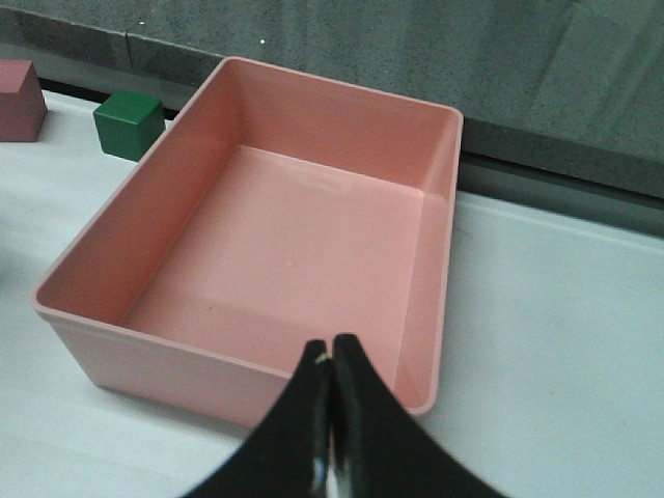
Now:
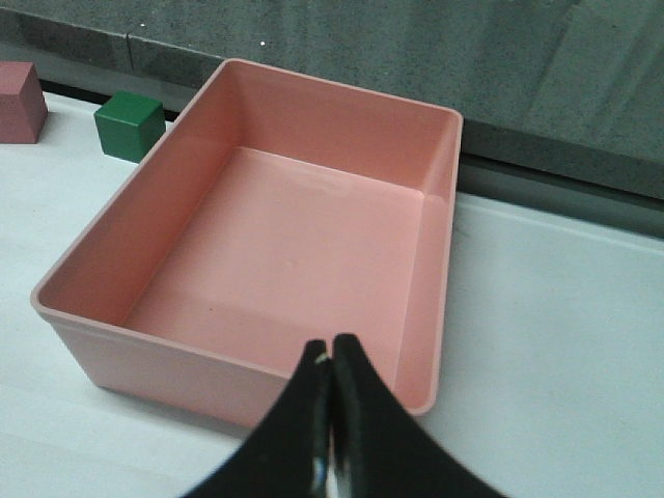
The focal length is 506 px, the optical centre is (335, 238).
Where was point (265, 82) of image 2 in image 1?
[264, 80]
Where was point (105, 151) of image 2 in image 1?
[104, 150]
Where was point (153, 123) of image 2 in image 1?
[152, 122]
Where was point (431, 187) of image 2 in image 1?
[431, 186]
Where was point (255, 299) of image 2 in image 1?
[255, 298]
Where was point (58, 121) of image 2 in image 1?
[57, 120]
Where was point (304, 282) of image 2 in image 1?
[304, 281]
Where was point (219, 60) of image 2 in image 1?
[219, 58]
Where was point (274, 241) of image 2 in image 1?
[274, 240]
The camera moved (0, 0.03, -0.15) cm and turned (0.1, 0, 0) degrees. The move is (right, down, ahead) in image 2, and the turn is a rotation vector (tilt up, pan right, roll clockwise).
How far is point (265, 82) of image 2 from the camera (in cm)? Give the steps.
In image 1: (264, 80)
Lens distortion: small
Corrected for the turn = (264, 80) rotated by (-0.1, 0, 0) degrees = (264, 81)
Disparity in x = 264 - 265 = -1 px, too small to triangulate
Depth by eye ≈ 50.0 cm
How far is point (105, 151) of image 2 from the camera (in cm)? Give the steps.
In image 1: (104, 150)
Lens distortion: small
Corrected for the turn = (104, 150) rotated by (-0.1, 0, 0) degrees = (104, 151)
Disparity in x = 104 - 105 = -1 px, too small to triangulate
Depth by eye ≈ 52.3 cm
